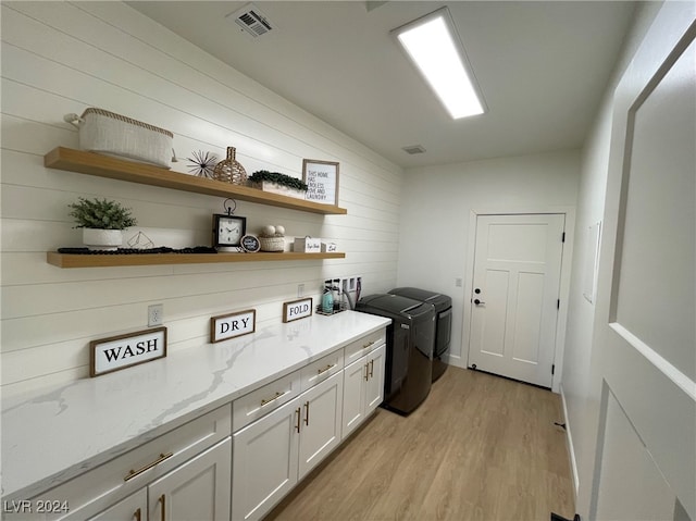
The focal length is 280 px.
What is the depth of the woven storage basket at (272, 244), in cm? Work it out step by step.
Endpoints: (260, 244), (285, 244)
True size ≈ 17.6 cm
Apparent size = 285 - 260 = 25 px
Depth = focal length · true size / apparent size = 280 · 17.6 / 25 = 197.1 cm
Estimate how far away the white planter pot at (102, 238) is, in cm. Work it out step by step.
Endpoints: (82, 238), (122, 240)
True size ≈ 17.4 cm
Apparent size = √((122 - 82)² + (240 - 238)²) = 40 px
Depth = focal length · true size / apparent size = 280 · 17.4 / 40 = 121.8 cm
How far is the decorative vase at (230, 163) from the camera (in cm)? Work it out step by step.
Endpoints: (230, 146), (230, 183)
True size ≈ 22.3 cm
Apparent size = 183 - 146 = 37 px
Depth = focal length · true size / apparent size = 280 · 22.3 / 37 = 168.8 cm
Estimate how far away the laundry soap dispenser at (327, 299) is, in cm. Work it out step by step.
Endpoints: (328, 287), (327, 313)
True size ≈ 24.3 cm
Apparent size = √((328 - 327)² + (313 - 287)²) = 26 px
Depth = focal length · true size / apparent size = 280 · 24.3 / 26 = 261.7 cm
